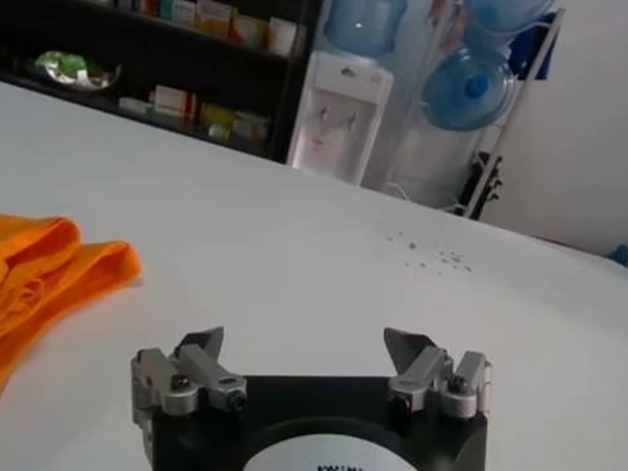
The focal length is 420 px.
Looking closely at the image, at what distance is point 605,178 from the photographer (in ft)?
6.183

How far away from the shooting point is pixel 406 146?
1.911 metres

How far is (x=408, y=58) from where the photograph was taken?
5.308ft

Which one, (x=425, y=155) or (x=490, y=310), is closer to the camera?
(x=490, y=310)

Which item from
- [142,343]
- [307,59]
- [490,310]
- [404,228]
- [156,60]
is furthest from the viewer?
[156,60]

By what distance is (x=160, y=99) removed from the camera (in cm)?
183.5

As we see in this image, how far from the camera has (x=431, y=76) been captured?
150.7cm

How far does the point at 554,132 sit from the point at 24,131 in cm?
192.6

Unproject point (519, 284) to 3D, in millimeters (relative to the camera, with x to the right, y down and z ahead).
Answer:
(246, 59, 519)

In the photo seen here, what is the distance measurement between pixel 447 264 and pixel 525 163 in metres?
1.617

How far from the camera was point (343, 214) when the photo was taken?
1.863 feet

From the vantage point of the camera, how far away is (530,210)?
1994 millimetres

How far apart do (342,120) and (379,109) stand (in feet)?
0.453

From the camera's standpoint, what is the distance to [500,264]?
1.821 feet

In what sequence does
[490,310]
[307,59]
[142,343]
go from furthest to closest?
[307,59]
[490,310]
[142,343]

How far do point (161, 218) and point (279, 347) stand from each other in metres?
0.209

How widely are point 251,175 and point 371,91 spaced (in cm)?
99.9

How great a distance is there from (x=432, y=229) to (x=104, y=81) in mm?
1799

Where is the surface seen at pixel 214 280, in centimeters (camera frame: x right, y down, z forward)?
(-9.1, 4.1, 37.3)

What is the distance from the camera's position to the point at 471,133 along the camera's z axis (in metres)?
1.852

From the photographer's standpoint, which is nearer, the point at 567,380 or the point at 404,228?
the point at 567,380

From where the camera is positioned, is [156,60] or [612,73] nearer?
[612,73]

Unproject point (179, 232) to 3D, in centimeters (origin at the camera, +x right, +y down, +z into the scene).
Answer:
(-14.0, -0.3, 42.7)
